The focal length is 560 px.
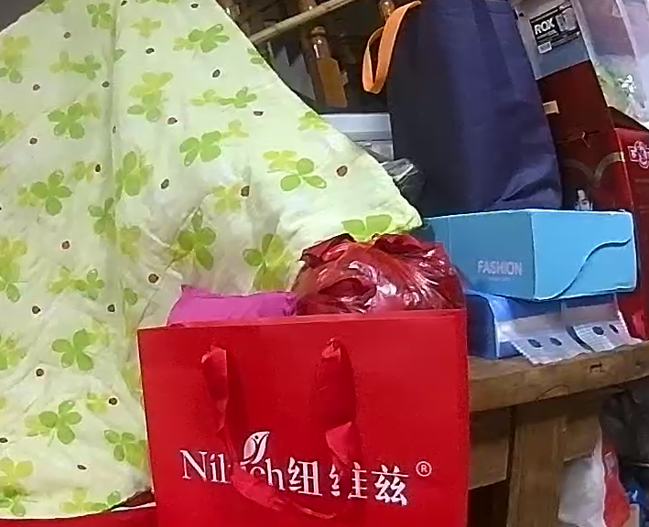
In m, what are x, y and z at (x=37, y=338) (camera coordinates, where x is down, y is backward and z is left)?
(0.154, -1.131, 0.635)

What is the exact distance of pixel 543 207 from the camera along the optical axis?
2.658 feet

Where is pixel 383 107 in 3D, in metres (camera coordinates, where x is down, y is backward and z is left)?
(-0.440, -1.540, -0.178)

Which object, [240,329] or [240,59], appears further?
[240,59]

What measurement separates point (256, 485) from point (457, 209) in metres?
0.49

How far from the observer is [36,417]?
1.06m

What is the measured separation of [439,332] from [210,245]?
0.55m

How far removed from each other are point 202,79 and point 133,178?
26.9 cm

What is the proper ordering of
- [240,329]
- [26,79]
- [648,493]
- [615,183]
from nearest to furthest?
1. [240,329]
2. [615,183]
3. [648,493]
4. [26,79]

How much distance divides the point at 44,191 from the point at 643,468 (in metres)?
1.48

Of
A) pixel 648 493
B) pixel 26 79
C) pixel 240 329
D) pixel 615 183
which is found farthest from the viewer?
pixel 26 79

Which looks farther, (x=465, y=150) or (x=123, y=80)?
(x=123, y=80)

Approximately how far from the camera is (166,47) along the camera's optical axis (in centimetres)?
118.6

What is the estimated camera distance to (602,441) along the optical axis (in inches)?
32.36

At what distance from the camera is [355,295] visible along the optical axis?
62.7cm

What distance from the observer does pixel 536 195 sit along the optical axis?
0.81 metres

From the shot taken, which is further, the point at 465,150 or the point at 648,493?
the point at 648,493

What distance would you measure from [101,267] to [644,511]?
1358 millimetres

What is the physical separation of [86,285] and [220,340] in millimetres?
771

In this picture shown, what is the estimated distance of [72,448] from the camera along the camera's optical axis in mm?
1026

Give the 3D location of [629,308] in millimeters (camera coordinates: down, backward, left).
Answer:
(42, -766, -467)

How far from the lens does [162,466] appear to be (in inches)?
22.99

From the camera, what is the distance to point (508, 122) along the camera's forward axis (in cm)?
78.9
